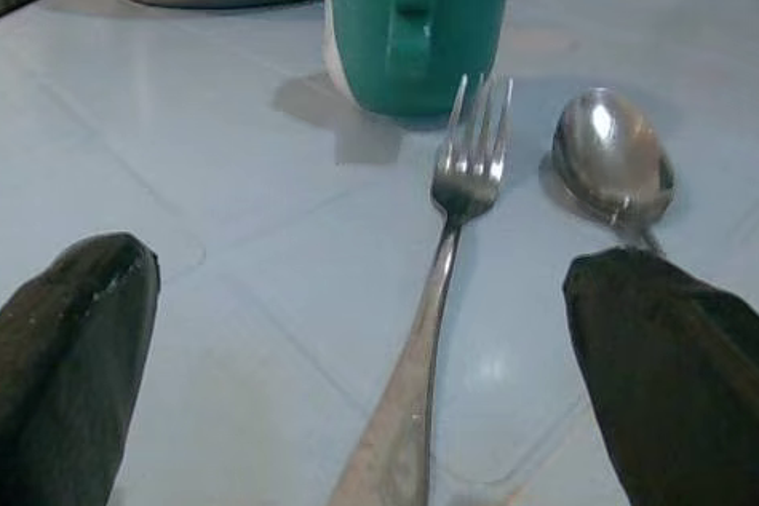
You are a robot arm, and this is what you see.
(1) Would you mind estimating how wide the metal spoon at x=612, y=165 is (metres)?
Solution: 0.050 m
